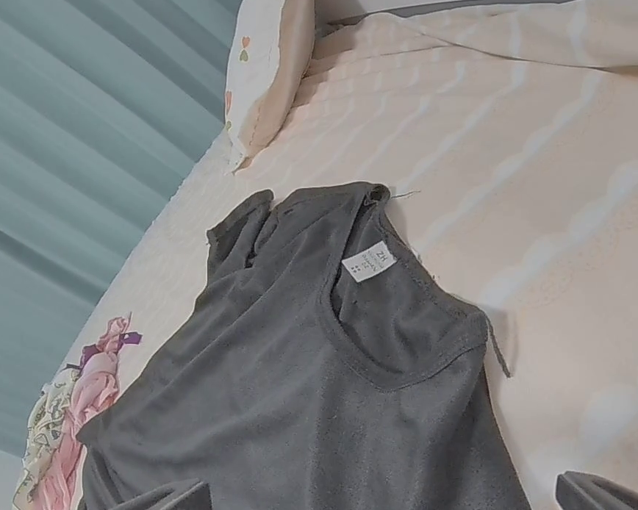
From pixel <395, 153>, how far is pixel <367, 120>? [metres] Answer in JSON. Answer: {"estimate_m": 0.114}
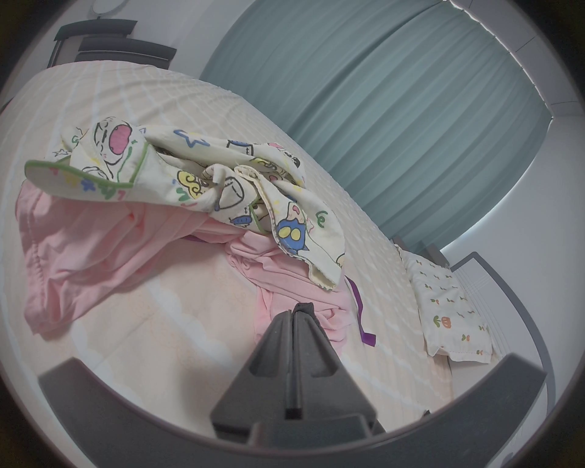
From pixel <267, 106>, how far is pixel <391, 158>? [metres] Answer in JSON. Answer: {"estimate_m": 1.162}
